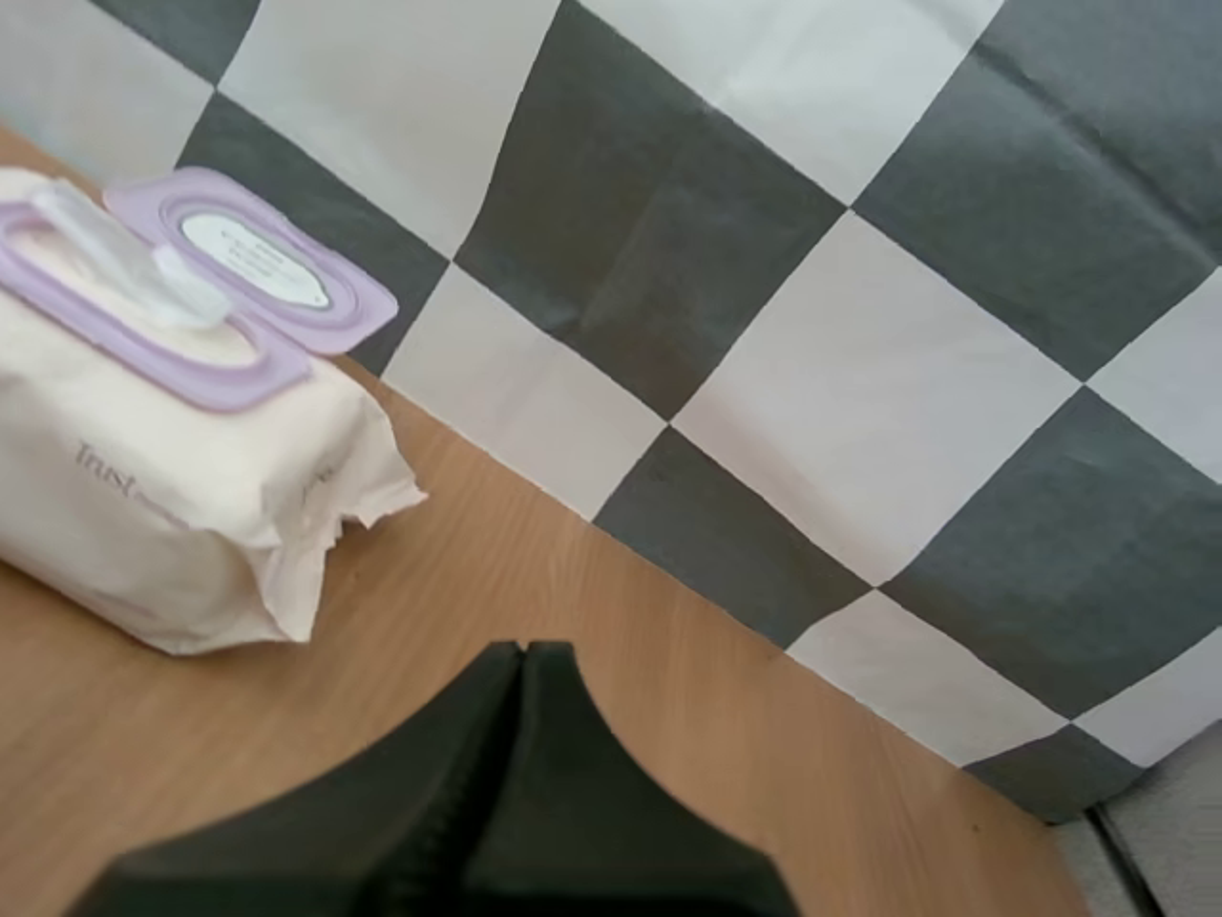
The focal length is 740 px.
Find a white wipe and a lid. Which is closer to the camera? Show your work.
White wipe: at (184, 520), depth ≈ 20.4 cm
Lid: at (287, 277), depth ≈ 31.4 cm
Compare the depths: 20.4 < 31.4
Closer to the camera: white wipe
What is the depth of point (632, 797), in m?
0.066
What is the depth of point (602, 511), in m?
0.462
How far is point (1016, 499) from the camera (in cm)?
40.3
